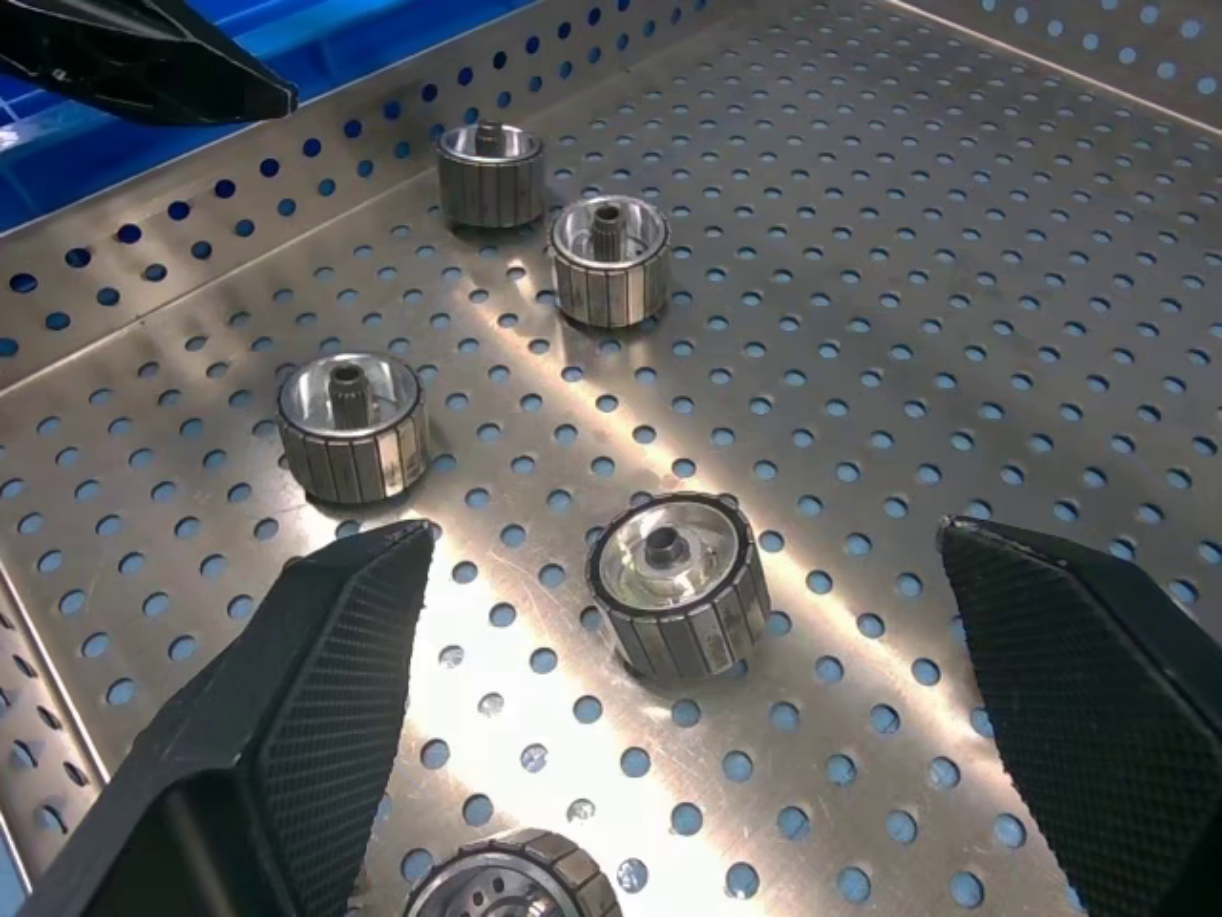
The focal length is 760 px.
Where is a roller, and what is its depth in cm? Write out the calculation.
Position in the image: (674, 583)
Edges: (655, 500), (703, 679)
Apparent size = √((703 - 655)² + (679 - 500)²) = 185 px
Real size ≈ 4.3 cm
Depth = focal length × real size / apparent size = 760 × 4.3 / 185 = 17.7 cm
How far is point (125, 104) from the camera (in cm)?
17.6
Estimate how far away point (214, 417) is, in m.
0.234
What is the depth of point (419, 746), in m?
0.177
